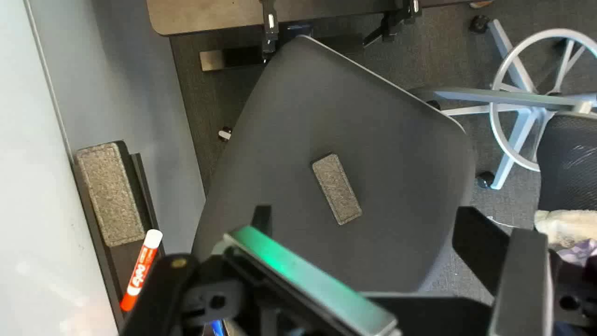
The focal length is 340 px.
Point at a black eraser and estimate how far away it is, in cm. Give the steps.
Pixel: (336, 189)
Opposite edges: (322, 157), (351, 220)
Size in the image = sqrt((351 - 322)**2 + (220 - 157)**2) = 69 px
True size ~ 13.4 cm
Depth = focal length * true size / size in the image = 340 * 13.4 / 69 = 66.0 cm
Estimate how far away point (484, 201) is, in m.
1.42
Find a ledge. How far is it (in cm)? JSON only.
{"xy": [121, 259], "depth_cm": 45.3}
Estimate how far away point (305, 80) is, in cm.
60.0
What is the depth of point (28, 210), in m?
0.34
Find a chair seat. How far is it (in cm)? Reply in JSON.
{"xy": [372, 116], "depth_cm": 61.4}
